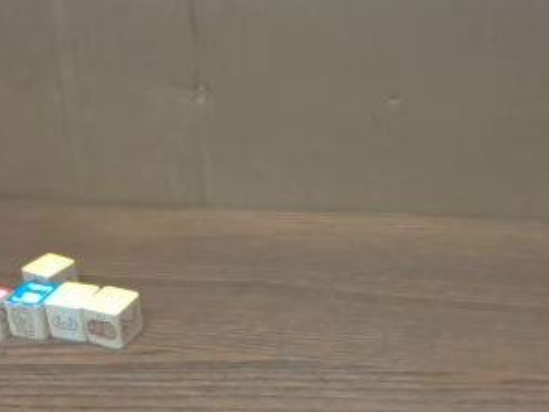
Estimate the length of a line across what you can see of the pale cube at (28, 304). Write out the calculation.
Physical span ≈ 4.1 cm
Endpoints: (23, 337), (32, 281)
Apparent span = sqrt((32 - 23)^2 + (337 - 281)^2) = 57 px
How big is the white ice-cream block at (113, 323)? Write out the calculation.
Physical span ≈ 4.2 cm
Endpoints: (113, 287), (113, 346)
Apparent span = 346 - 287 = 59 px
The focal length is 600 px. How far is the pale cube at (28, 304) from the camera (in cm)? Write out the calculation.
Depth = focal length * physical span / apparent span = 600 * 4.1 / 57 = 43.2 cm
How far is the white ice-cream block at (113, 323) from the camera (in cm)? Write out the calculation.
Depth = focal length * physical span / apparent span = 600 * 4.2 / 59 = 42.7 cm
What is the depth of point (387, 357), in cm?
41.0
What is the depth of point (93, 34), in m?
0.60
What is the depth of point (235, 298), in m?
0.48
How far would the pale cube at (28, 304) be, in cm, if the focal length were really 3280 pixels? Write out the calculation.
Depth = focal length * physical span / apparent span = 3280 * 4.1 / 57 = 235.9 cm
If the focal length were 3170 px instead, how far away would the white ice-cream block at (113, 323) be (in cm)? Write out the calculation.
Depth = focal length * physical span / apparent span = 3170 * 4.2 / 59 = 225.7 cm
